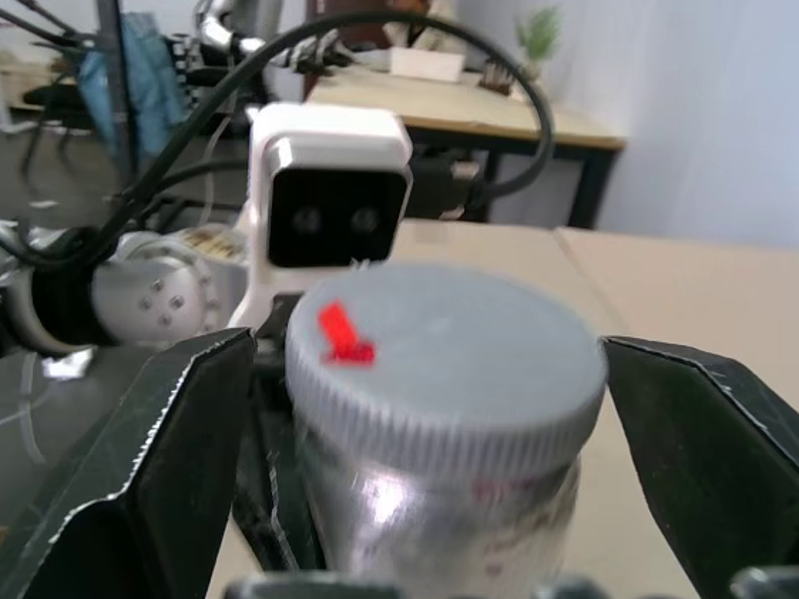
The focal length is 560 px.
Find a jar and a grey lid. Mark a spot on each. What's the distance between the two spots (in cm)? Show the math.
Jar: at (439, 448), depth ≈ 7.5 cm
Grey lid: at (483, 387), depth ≈ 8.2 cm
Difference across the image ≈ 1.0 cm
Depth difference = 8.2 − 7.5 = 0.7 cm
Straight-line distance = √(difference across the image² + depth difference²) = √(1.0² + 0.7²) = 1.2 cm
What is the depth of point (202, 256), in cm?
26.2
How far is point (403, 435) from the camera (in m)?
0.07
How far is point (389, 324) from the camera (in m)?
0.10
